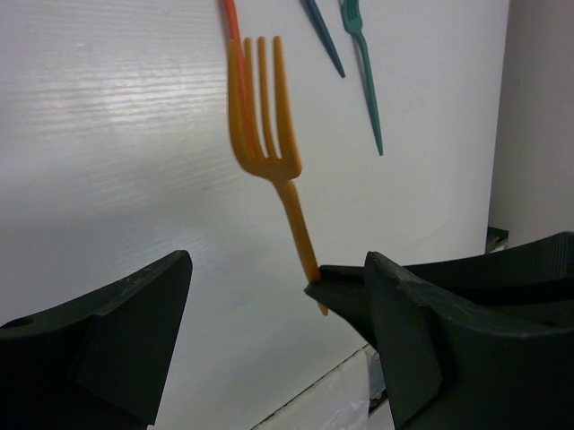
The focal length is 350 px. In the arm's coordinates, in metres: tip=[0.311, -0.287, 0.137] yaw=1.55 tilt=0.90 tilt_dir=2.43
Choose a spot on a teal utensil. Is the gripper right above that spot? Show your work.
Teal utensil: at (355, 22)
Where the gripper would land: (162, 206)
Offset right in the picture ≈ 0.190 m
Offset up in the picture ≈ 0.153 m
Picture right, in the arm's axes = (cos(yaw), sin(yaw)) = (cos(1.55), sin(1.55)) = (0.021, 1.000)
Picture up, in the arm's axes = (-sin(yaw), cos(yaw)) = (-1.000, 0.021)
Move = offset right · picture right + offset up · picture up = 0.190 · (0.021, 1.000) + 0.153 · (-1.000, 0.021) = (-0.149, 0.193) m
Target = tip + move = (0.311, -0.287) + (-0.149, 0.193) = (0.162, -0.094) m
Length of the move = √((-0.149)² + 0.193²) = 0.244 m
Lined up (within 0.02 m)? 0.244 ≥ 0.02, so no
